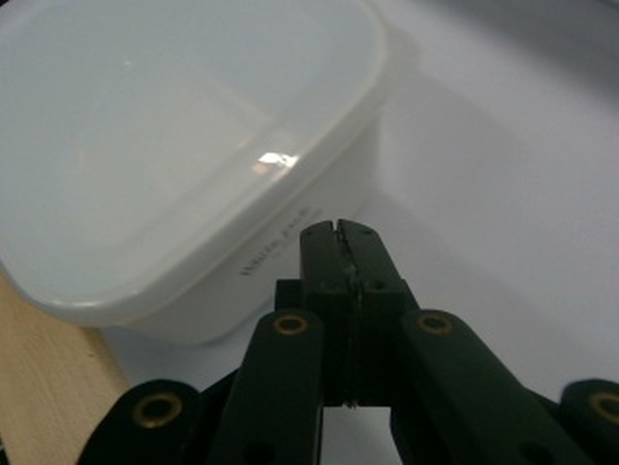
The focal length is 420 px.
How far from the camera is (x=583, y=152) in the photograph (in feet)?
0.505

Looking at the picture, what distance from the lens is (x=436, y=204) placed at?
155 millimetres

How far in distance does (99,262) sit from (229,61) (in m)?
0.060

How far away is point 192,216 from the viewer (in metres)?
0.094

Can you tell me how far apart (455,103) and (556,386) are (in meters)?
0.109

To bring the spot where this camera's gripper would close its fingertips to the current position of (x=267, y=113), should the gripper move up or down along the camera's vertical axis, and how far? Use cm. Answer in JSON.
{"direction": "up", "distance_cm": 3.5}

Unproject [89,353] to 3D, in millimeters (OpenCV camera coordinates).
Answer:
(-88, 48, 165)

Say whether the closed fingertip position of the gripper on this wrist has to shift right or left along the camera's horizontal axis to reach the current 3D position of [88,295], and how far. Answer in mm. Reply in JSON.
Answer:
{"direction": "left", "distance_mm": 54}

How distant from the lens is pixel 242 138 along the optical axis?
0.325ft

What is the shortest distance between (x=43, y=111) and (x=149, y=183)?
0.148 ft

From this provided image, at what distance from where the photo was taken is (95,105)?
0.369 ft

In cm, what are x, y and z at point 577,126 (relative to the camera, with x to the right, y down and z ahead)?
(10.0, -3.9, 15.8)

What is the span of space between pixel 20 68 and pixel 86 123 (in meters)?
0.036

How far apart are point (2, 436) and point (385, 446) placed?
14.9cm

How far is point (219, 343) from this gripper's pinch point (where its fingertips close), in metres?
0.060

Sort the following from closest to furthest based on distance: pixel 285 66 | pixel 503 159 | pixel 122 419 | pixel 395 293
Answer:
pixel 122 419 → pixel 395 293 → pixel 285 66 → pixel 503 159

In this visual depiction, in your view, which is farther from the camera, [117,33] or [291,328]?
[117,33]

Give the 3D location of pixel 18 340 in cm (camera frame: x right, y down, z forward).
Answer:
(-12.5, 4.6, 17.6)

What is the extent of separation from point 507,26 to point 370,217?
108 millimetres

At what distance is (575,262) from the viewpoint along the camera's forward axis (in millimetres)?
139

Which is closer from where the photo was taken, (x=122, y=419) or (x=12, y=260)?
(x=122, y=419)

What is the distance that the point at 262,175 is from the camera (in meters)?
0.094

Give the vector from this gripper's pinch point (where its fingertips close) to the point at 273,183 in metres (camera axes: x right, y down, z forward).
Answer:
(-0.014, -0.017, -0.019)

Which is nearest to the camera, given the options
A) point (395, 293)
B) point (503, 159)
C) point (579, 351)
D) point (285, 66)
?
point (395, 293)

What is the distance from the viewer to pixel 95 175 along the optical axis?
0.103 m

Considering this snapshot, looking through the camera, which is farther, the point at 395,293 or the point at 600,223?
the point at 600,223

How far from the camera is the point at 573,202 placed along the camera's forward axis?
0.483ft
